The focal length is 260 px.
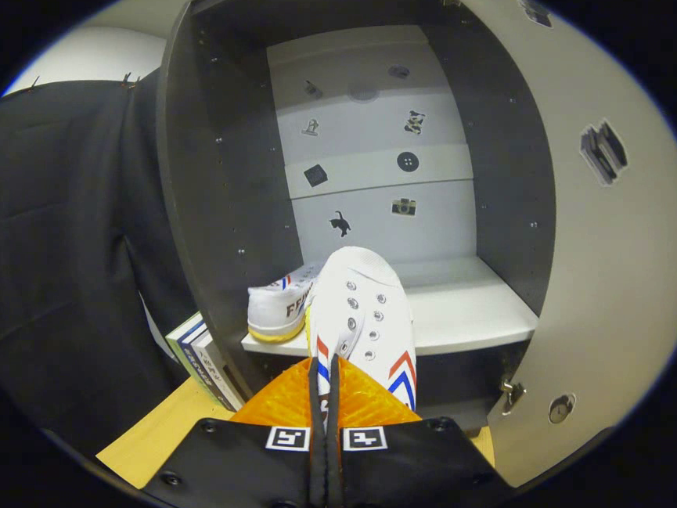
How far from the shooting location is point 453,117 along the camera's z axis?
364 millimetres

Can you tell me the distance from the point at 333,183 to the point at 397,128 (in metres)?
0.16

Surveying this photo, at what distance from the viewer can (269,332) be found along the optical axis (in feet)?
0.80

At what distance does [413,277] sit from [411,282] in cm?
2.2

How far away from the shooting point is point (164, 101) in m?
0.16

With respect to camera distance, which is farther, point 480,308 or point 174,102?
point 480,308

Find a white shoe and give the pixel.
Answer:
(361, 308)

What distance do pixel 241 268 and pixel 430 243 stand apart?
12.99 inches

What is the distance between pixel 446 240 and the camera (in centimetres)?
44.4

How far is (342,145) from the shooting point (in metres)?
0.42

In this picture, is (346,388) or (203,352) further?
(203,352)

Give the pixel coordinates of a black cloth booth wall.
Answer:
(56,261)

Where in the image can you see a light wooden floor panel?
[166, 426]

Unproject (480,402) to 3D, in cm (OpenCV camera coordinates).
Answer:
(22.3, 26.2, 28.7)

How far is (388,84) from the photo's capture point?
1.194ft

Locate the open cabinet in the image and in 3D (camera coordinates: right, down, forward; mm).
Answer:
[213,199], at (-135, -69, 250)

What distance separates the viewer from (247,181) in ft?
1.05

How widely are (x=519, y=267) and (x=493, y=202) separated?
12.5 cm

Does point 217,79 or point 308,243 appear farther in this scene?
point 308,243

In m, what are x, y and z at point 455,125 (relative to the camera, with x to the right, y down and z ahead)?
(0.210, -0.262, 0.369)

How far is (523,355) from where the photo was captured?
20.3 cm
